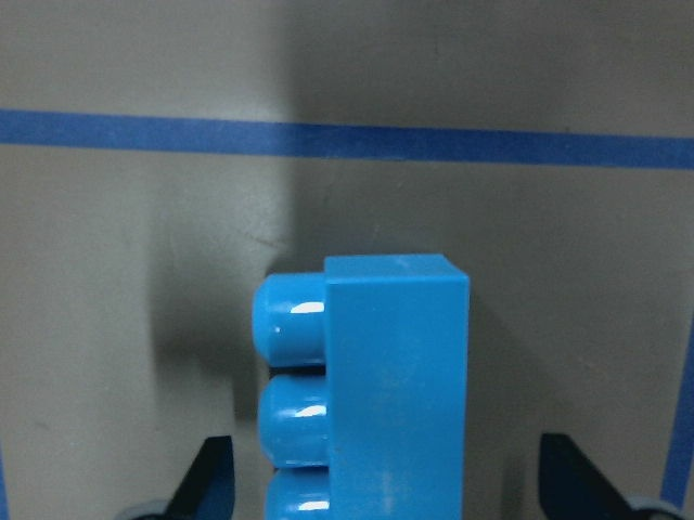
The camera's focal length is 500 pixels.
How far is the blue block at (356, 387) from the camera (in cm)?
14.3
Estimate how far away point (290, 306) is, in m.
0.135
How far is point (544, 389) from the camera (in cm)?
17.4
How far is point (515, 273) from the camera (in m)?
0.165
